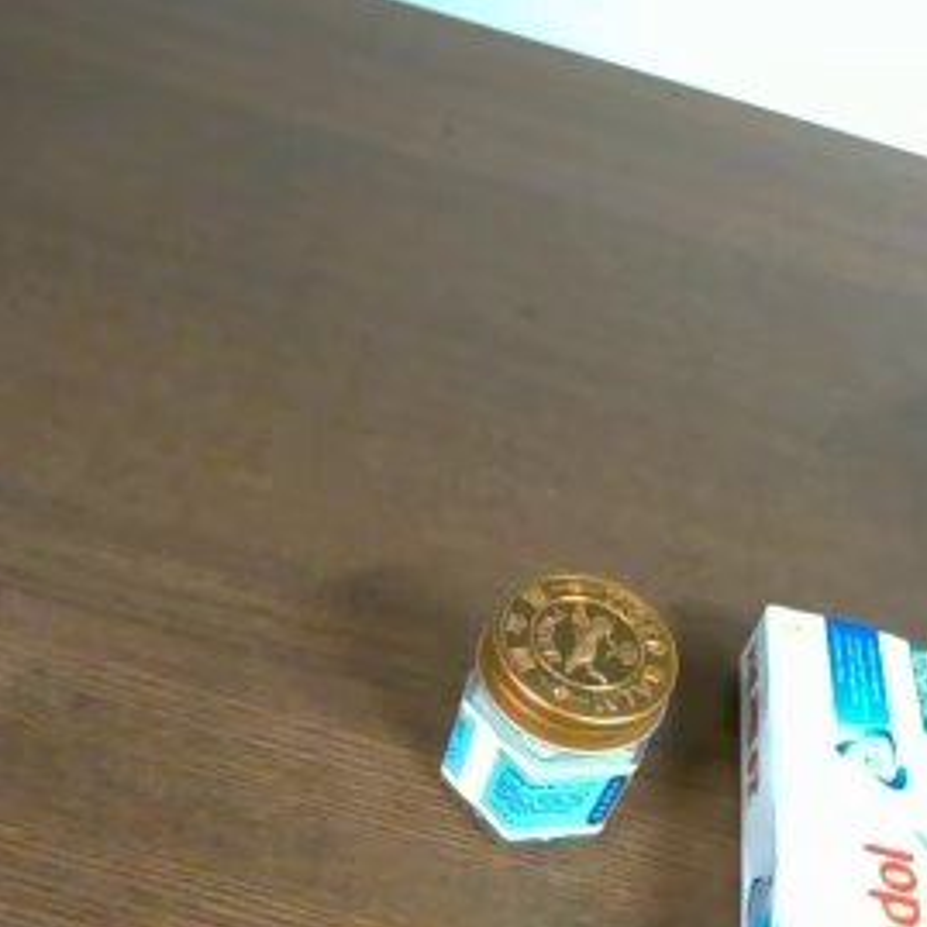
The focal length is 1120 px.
[request] width of the round gold-coloured disc in millimetres? Format: JSON
[reply] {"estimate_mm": 37}
